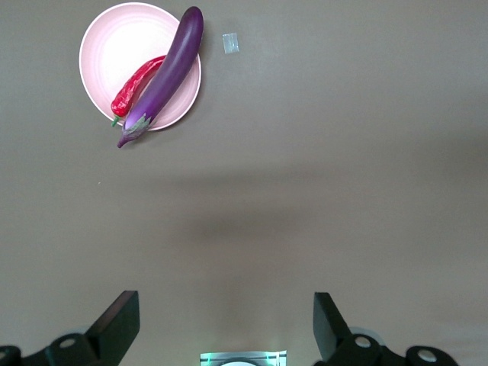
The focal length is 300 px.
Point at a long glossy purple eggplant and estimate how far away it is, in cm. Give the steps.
Position in the image: (177, 65)
Edges: (132, 140), (202, 14)
Size in the image = sqrt((202 - 132)^2 + (140 - 14)^2) = 144 px
Actual size ≈ 22.5 cm
Depth = focal length * actual size / size in the image = 300 * 22.5 / 144 = 46.9 cm
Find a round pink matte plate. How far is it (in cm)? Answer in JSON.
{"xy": [131, 33], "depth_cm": 48.6}
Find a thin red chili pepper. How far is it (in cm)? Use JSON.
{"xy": [130, 93], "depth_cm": 48.6}
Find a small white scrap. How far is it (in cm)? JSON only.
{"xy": [231, 45], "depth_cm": 50.0}
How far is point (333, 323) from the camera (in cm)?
11.7
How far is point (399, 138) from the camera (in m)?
0.545
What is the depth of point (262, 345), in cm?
66.0
